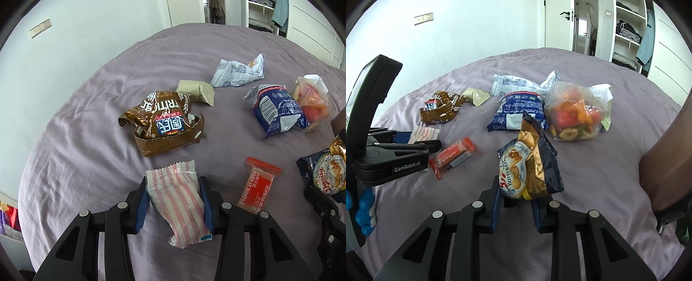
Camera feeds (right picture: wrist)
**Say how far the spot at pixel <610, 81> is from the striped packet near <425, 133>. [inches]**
20 in.

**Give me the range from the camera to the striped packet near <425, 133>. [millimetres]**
169 mm.

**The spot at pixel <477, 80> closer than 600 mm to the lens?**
Yes.

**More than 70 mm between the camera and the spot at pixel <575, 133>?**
Yes.

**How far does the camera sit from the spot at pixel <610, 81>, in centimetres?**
32 cm.

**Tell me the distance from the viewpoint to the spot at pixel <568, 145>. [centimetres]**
15 cm.

